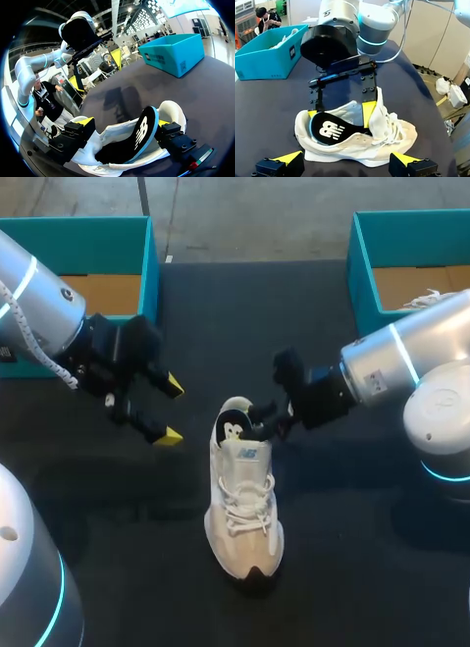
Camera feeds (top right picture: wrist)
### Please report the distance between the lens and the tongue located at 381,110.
approx. 0.172m

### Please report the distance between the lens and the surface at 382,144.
approx. 0.214m

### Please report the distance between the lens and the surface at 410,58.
approx. 2.201m

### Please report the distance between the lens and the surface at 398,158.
approx. 0.083m

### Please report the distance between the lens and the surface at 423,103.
approx. 0.429m

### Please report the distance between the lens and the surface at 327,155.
approx. 0.214m

